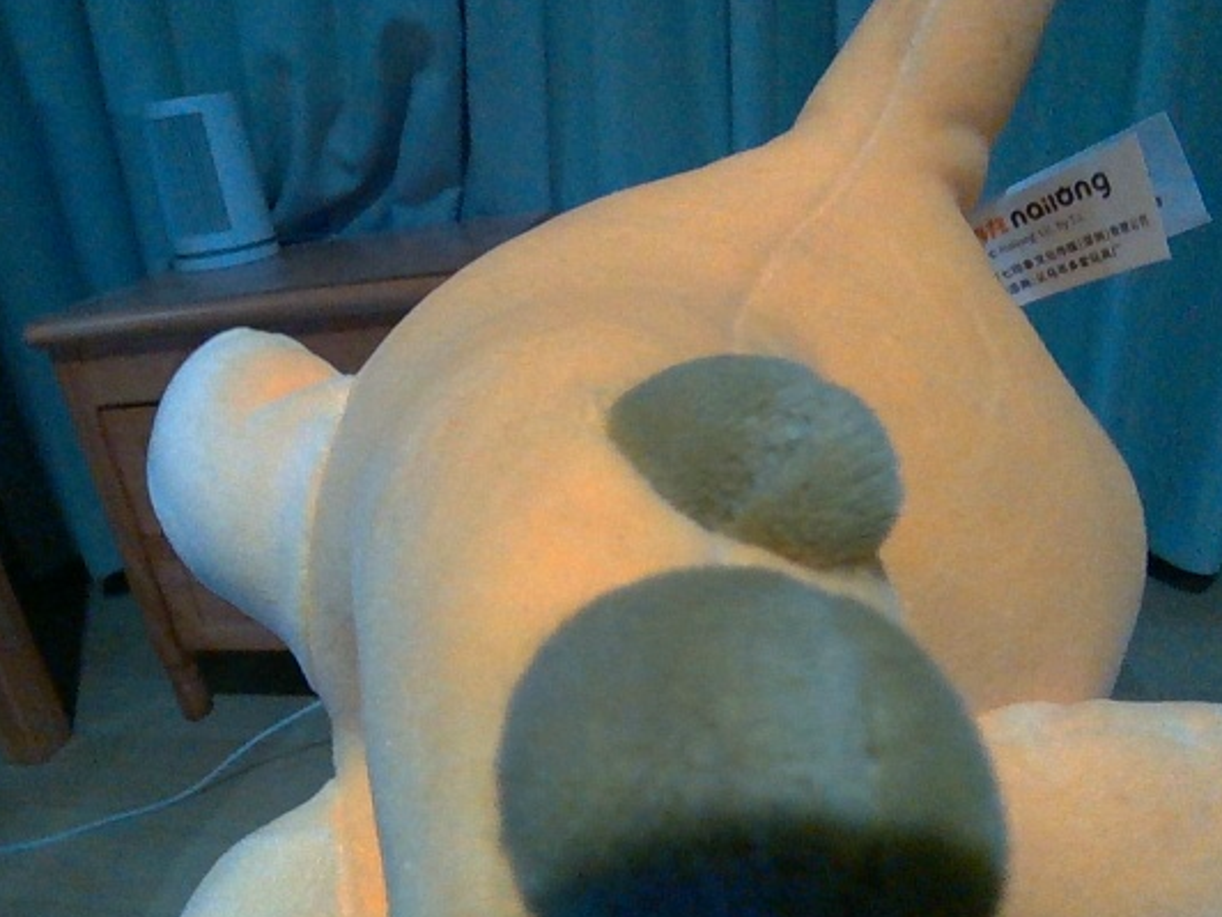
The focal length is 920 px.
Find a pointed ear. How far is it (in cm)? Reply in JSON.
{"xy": [922, 83], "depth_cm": 15.1}
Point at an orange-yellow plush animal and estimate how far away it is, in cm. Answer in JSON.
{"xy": [821, 520], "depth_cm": 6.3}
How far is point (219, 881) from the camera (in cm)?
12.4
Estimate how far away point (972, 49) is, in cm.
15.1
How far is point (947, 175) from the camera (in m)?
0.148
